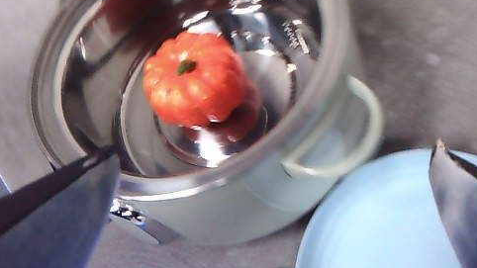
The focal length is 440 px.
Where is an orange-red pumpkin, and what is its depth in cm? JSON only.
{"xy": [194, 77], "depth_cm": 32.9}
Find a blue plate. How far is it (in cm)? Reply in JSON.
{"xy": [387, 240], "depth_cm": 33.8}
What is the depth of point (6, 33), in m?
0.58
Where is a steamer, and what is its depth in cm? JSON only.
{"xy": [248, 206], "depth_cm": 28.6}
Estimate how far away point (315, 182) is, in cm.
30.8
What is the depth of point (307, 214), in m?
0.37
